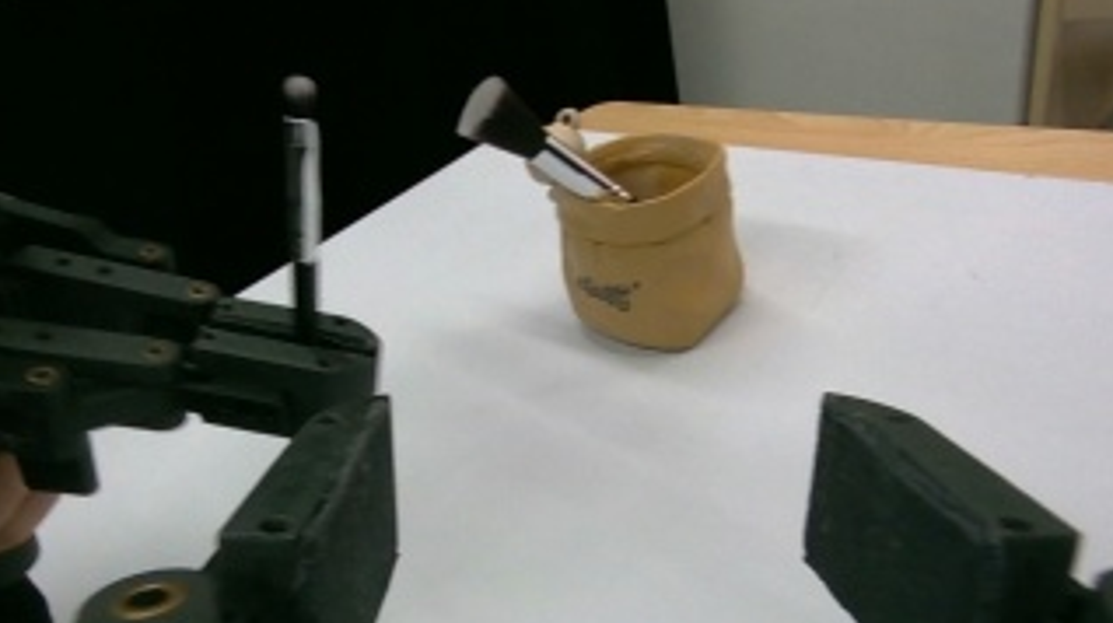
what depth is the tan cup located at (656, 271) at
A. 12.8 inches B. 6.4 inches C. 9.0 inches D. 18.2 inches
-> A
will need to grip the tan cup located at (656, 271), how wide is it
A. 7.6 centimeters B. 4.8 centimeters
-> A
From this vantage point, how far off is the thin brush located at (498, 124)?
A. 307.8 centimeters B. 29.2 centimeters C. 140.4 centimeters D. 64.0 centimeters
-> B
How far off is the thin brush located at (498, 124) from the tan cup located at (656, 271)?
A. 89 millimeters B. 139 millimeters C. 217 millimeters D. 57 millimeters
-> A
